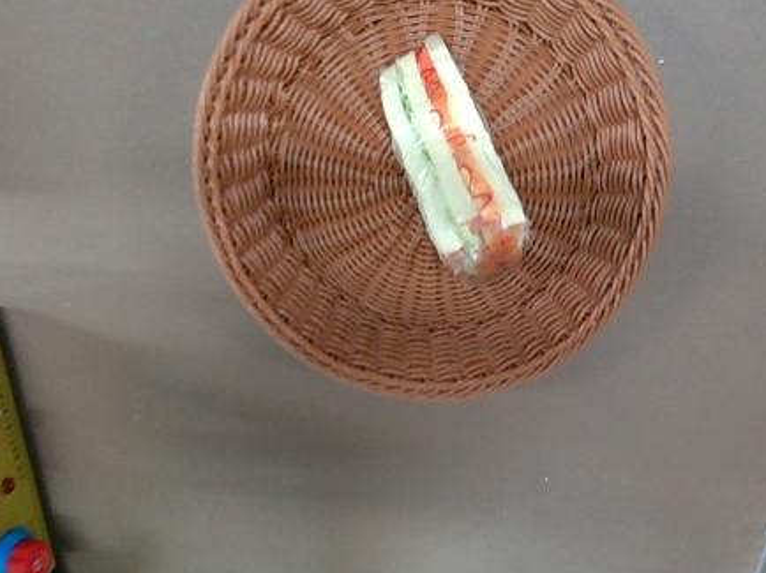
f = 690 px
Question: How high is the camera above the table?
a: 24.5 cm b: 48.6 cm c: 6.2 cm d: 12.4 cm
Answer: b

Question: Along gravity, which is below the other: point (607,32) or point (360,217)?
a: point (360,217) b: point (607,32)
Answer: a

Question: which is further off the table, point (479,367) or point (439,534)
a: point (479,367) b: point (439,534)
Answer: a

